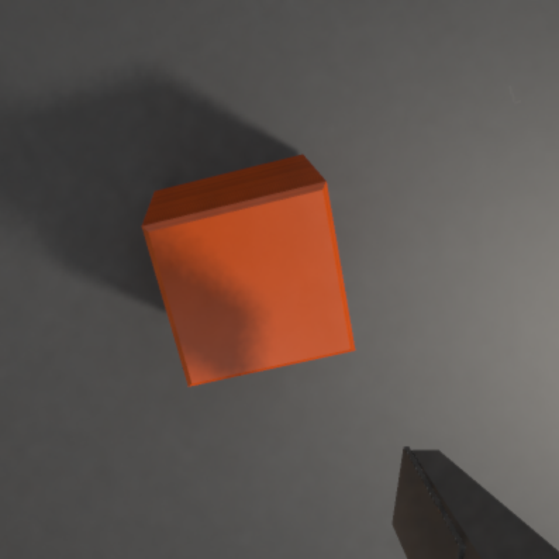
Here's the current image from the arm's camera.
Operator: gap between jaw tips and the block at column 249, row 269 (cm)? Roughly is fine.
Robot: 4 cm
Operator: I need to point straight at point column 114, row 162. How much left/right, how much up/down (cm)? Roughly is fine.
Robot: 2 cm left, then 5 cm up
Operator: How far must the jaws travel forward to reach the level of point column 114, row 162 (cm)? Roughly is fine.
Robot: 6 cm
